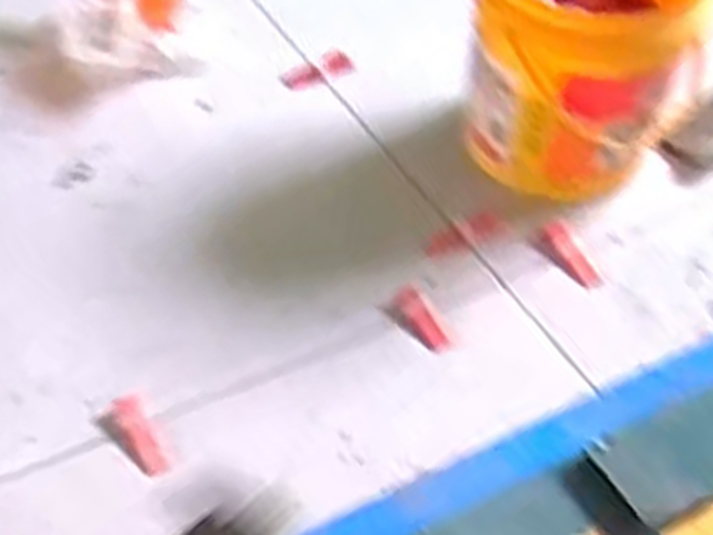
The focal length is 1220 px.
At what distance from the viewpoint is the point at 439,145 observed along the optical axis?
130.4 centimetres

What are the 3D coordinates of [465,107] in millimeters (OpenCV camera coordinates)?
(117, -170, 1307)

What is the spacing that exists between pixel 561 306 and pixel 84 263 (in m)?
0.47

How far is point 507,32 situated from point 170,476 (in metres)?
0.51

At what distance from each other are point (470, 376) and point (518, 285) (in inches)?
5.06

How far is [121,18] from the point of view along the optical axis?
143.8cm

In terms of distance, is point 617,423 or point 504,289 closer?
point 617,423

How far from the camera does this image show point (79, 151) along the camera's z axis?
1288 mm

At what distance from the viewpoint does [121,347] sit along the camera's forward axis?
112.1 centimetres

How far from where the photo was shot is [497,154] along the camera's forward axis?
4.195 ft

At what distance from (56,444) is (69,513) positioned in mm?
67

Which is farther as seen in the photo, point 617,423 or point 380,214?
point 380,214

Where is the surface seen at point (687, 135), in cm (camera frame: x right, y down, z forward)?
(35.5, -14.1, 130.9)

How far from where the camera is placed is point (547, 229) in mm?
1250

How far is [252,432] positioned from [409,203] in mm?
312

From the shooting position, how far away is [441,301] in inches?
46.52

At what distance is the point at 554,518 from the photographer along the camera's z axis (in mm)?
1022

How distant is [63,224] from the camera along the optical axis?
4.023ft

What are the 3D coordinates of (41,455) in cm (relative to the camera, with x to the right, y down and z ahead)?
(-26.7, 15.9, 103.6)

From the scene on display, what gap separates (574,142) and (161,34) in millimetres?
492

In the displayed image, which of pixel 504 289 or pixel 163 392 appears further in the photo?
pixel 504 289
